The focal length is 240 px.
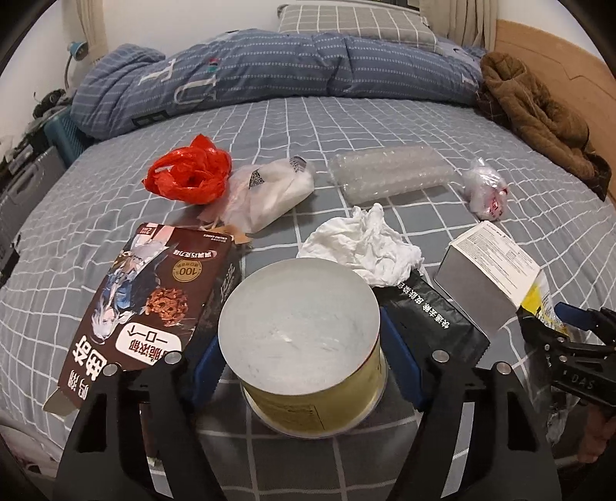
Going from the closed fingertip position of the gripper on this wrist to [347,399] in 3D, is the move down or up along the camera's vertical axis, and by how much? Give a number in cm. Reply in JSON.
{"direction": "down", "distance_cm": 2.6}

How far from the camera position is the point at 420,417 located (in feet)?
0.328

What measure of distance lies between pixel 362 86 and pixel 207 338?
2.491 feet

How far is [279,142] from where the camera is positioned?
36.3 cm

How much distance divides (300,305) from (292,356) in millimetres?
22

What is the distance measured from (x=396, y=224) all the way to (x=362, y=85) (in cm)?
60.6

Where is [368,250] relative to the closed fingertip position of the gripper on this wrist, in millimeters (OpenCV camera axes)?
(43, -36, 29)

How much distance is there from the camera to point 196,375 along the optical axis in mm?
72

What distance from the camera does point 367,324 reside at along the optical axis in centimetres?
8.8

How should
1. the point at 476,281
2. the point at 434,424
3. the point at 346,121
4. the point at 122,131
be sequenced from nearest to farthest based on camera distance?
the point at 434,424 → the point at 476,281 → the point at 346,121 → the point at 122,131

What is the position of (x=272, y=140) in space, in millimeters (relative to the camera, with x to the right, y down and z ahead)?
(-56, -191, 370)

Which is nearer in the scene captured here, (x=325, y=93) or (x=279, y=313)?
(x=279, y=313)

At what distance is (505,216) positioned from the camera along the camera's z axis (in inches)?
8.80

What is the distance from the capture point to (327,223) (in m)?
0.168

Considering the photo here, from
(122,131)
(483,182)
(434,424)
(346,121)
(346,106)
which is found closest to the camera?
(434,424)

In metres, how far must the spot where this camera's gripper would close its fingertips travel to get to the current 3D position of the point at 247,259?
0.089

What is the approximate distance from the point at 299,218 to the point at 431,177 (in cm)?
15.0

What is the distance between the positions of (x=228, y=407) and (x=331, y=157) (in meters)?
0.311

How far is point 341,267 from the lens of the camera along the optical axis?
108 millimetres

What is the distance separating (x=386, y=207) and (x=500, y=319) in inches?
6.07

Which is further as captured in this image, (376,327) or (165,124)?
(165,124)

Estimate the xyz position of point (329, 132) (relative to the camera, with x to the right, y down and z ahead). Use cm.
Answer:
(4.3, -21.7, 38.6)

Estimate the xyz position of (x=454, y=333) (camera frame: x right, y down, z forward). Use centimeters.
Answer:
(10.1, 5.5, 13.2)

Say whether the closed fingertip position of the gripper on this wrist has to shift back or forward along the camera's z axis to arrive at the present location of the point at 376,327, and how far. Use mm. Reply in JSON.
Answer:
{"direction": "back", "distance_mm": 44}

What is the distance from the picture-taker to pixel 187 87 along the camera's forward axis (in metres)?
0.529

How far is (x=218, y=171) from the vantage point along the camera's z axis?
0.214 metres
